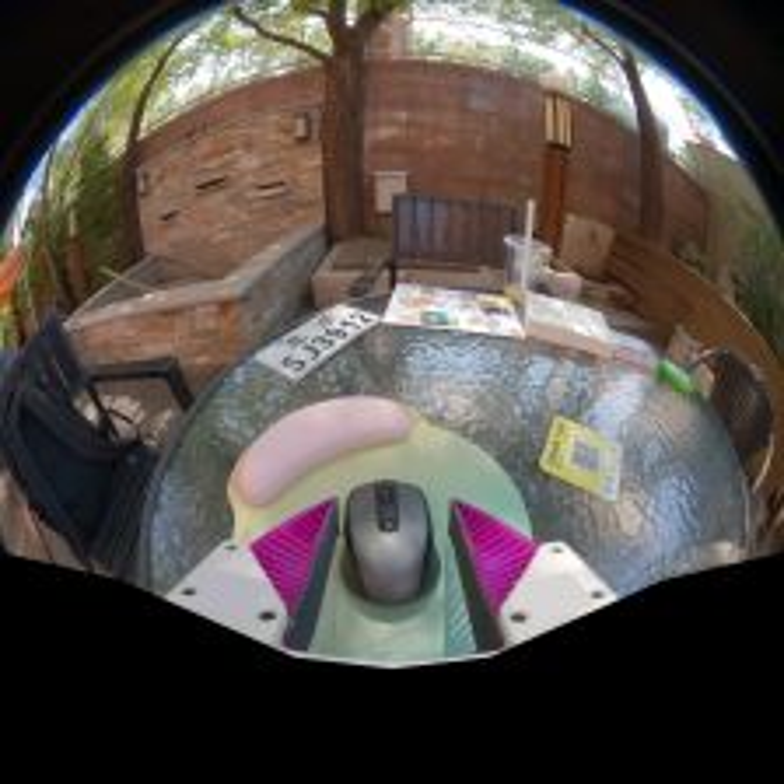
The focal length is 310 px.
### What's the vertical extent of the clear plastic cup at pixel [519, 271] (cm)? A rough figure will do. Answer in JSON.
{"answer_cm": 12}

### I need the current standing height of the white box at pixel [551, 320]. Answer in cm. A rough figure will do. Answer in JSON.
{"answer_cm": 3}

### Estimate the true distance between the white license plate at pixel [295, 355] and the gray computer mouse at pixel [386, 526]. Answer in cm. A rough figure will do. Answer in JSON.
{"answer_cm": 27}

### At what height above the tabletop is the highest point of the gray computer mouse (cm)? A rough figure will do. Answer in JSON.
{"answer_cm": 4}

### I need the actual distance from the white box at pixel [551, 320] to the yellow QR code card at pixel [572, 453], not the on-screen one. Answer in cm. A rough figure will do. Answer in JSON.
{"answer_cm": 23}

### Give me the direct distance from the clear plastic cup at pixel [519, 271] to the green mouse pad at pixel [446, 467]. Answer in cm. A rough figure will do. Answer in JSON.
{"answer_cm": 40}

